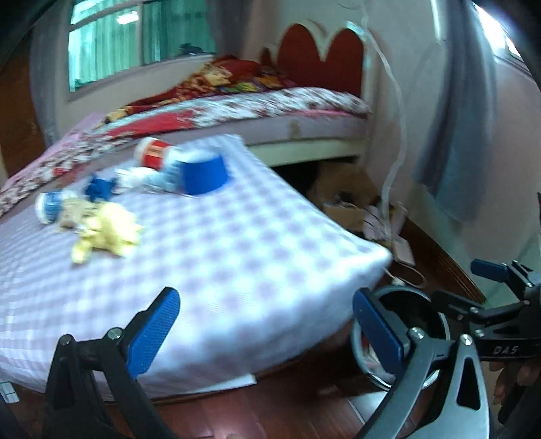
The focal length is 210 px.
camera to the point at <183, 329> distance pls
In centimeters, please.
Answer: approx. 14 cm
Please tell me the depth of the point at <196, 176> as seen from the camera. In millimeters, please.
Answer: approx. 271 mm
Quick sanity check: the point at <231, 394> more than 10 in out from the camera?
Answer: yes
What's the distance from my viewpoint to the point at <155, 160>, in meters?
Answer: approx. 0.34 m
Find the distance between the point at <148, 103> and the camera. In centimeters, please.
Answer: approx. 117 cm
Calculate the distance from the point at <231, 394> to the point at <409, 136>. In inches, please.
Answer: approx. 45 in
